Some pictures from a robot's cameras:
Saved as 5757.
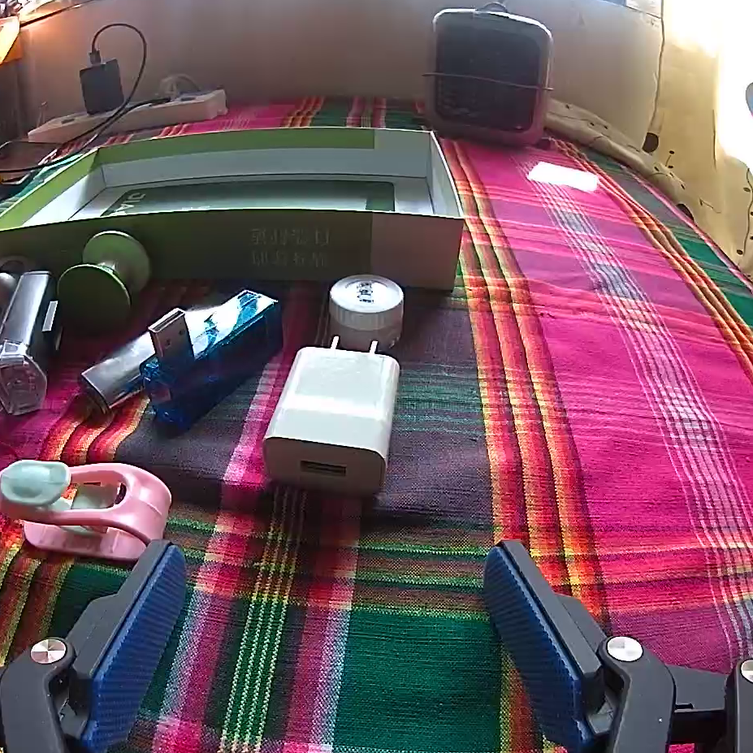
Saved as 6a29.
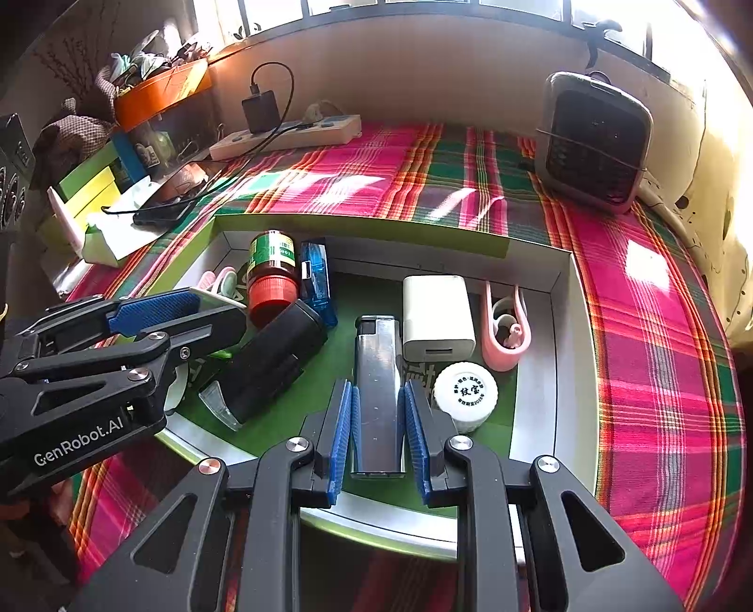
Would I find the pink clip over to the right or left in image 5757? left
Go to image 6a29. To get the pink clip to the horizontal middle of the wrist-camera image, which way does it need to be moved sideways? left
